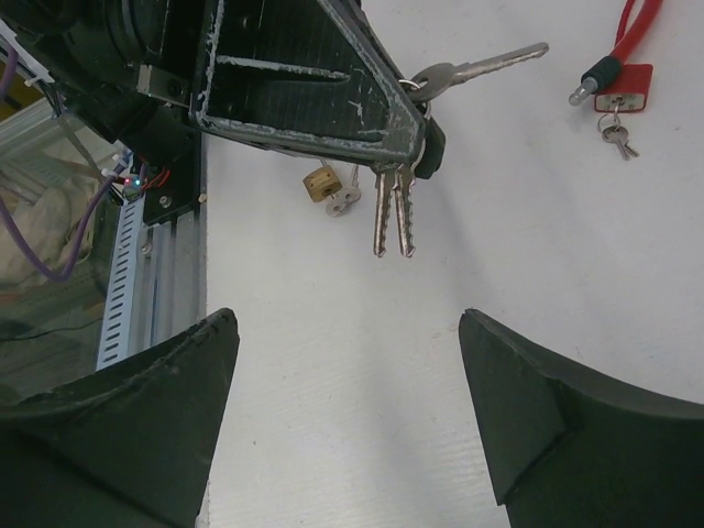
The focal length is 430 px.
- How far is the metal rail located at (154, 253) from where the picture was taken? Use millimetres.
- 449 millimetres
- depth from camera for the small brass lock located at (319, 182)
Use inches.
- 15.3 inches
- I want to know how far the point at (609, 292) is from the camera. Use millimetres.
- 268 millimetres
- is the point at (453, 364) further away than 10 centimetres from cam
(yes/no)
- Yes
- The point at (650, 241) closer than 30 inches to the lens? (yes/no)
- Yes
